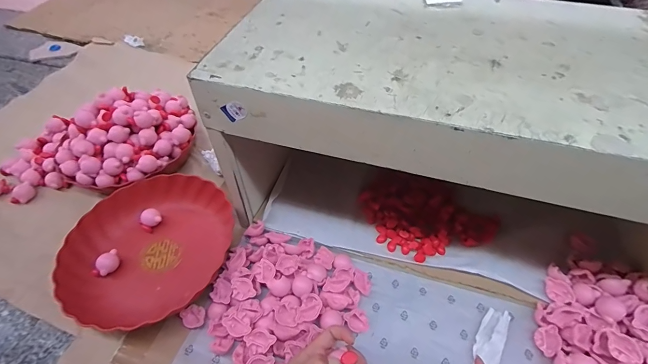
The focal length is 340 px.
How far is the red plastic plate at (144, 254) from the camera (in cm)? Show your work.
Edge pixels: (59, 248), (228, 248)
True span ≈ 25.0 cm
Apparent span = 228 - 59 = 169 px
Depth = focal length × true span / apparent span = 340 × 25.0 / 169 = 50.3 cm
